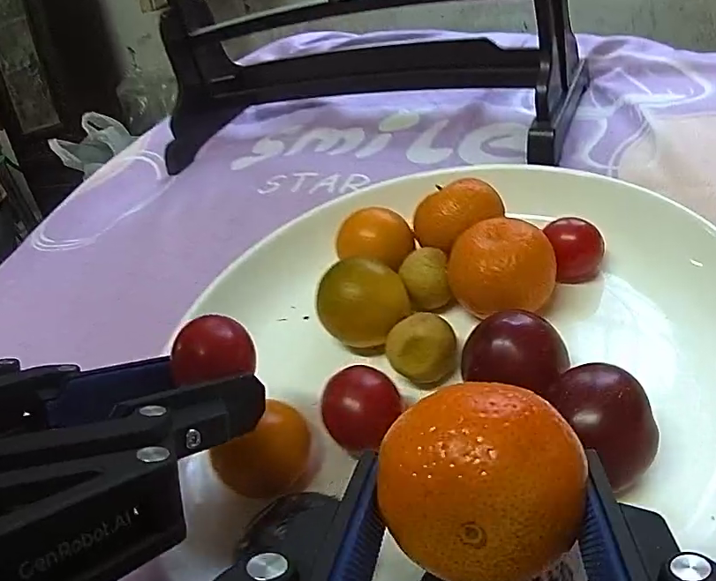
- Depth to the point at x=142, y=329, please. No need to be exact.
- 12 inches
- Estimate the distance between the camera and the point at x=94, y=293. No need to be exact.
- 14 inches
- Compared with the point at x=650, y=523, is the point at x=117, y=160 farther from the camera? Write 1 for yes and 0 for no.
- 1
- For the log: distance between the point at x=142, y=329 and the point at x=630, y=467? No need to be exact.
- 11 inches
- Is the distance from the camera to the point at x=229, y=149 greater than the distance to the point at x=630, y=467? Write 1 for yes and 0 for no.
- 1
- distance camera the point at x=325, y=149
No need to be exact.
- 16 inches
